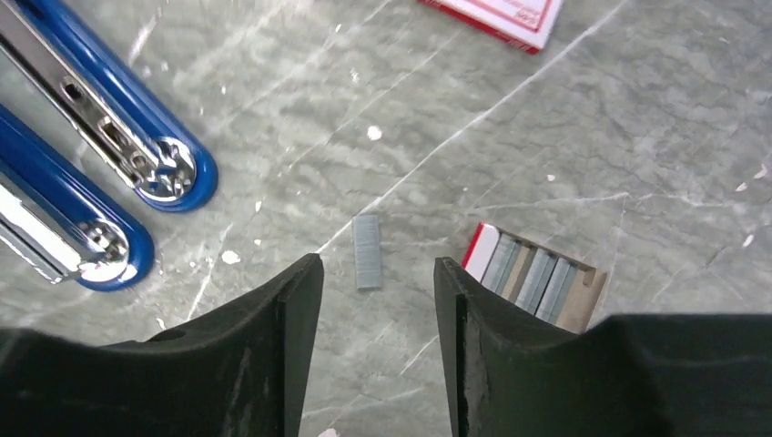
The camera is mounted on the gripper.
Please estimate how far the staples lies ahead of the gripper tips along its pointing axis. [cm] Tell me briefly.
It's 3.1 centimetres.
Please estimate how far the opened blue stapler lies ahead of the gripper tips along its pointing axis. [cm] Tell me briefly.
It's 4.9 centimetres.
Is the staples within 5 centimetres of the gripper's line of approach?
Yes
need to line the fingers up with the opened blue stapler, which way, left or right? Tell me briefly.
My answer: left.
